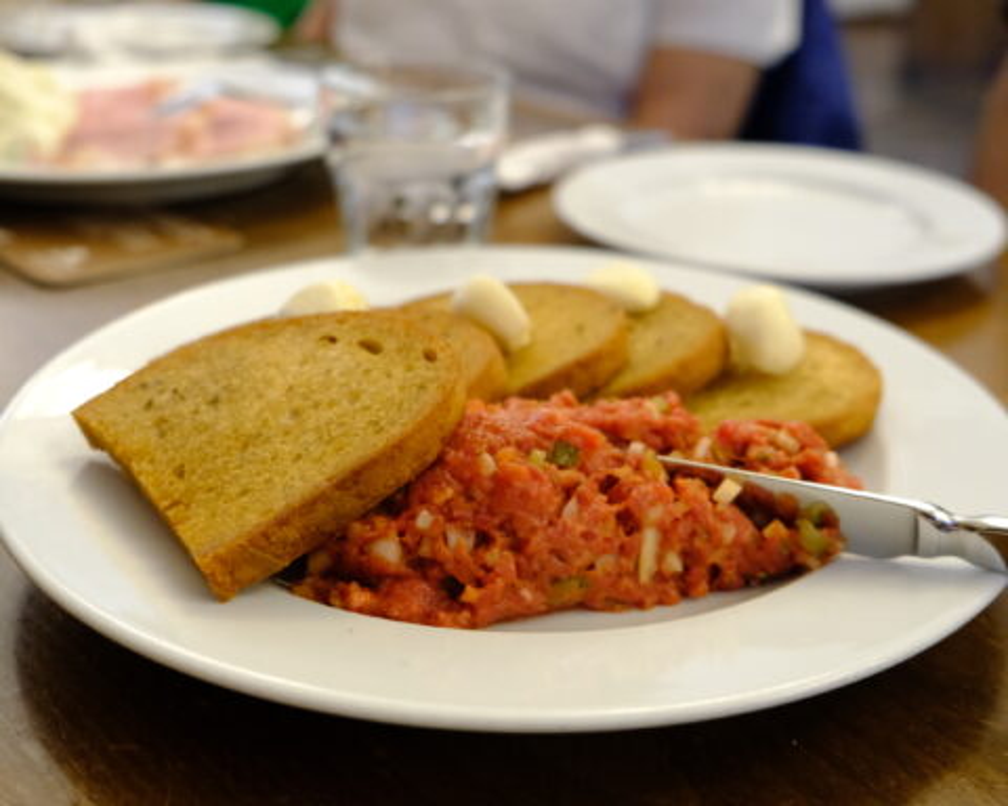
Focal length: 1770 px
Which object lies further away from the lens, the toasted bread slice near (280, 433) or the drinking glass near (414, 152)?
Looks like the drinking glass.
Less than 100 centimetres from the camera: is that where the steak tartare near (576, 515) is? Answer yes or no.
yes
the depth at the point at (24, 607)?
48.3 centimetres or so.
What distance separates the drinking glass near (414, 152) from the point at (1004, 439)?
Close to 31.7 centimetres.
